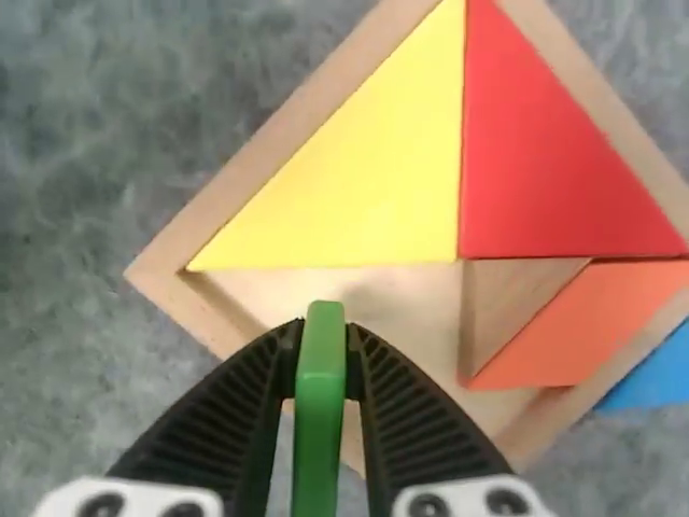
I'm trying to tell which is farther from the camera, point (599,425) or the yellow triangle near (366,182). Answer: point (599,425)
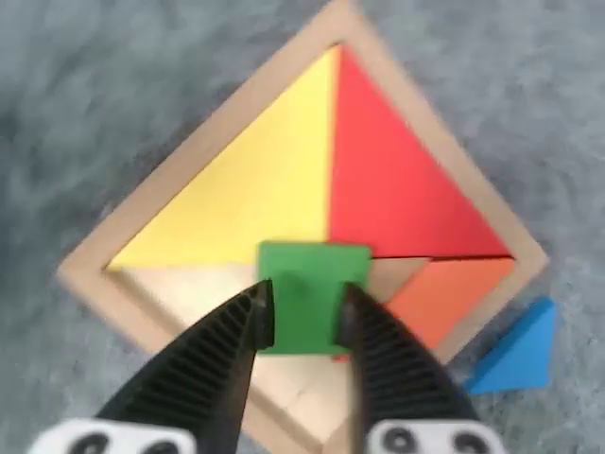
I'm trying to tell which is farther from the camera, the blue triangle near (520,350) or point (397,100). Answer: blue triangle near (520,350)
